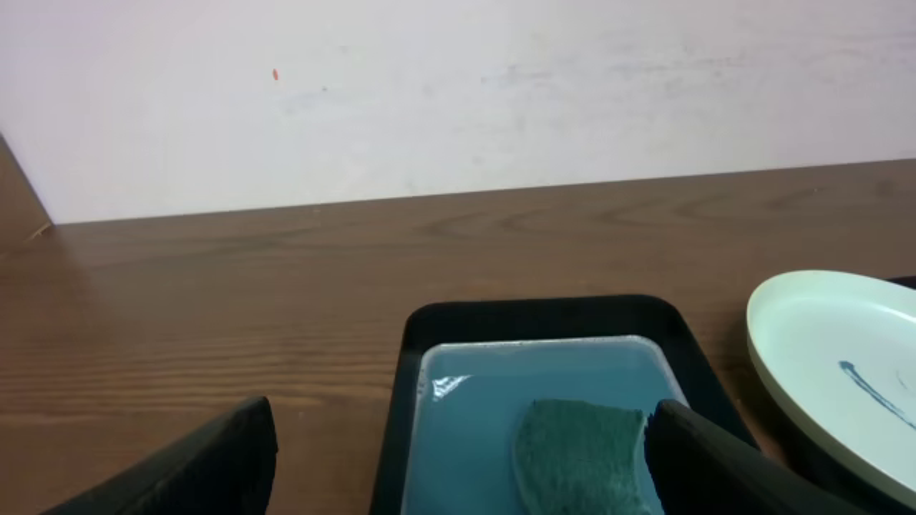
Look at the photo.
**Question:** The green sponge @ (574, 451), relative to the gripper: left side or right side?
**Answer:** right

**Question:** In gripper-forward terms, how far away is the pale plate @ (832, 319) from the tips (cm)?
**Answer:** 19.4 centimetres

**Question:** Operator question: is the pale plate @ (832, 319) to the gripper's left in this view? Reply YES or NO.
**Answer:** NO

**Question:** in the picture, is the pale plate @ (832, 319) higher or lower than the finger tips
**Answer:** higher

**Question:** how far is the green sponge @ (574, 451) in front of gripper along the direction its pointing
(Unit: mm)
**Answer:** 102 millimetres

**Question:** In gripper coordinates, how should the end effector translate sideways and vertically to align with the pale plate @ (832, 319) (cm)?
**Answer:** 25.3 centimetres right, 10.3 centimetres down

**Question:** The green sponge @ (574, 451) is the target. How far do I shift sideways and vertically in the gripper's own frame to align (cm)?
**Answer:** 5.9 centimetres right, 12.4 centimetres down

